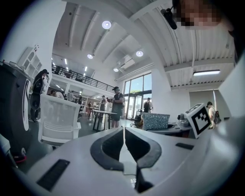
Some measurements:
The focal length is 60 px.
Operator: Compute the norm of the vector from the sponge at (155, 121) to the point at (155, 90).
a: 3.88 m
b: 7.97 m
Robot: a
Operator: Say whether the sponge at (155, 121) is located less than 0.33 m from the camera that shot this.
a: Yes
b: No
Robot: a
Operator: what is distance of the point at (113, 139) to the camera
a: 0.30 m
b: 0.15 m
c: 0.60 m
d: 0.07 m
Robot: d
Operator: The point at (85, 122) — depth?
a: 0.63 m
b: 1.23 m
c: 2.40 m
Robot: c
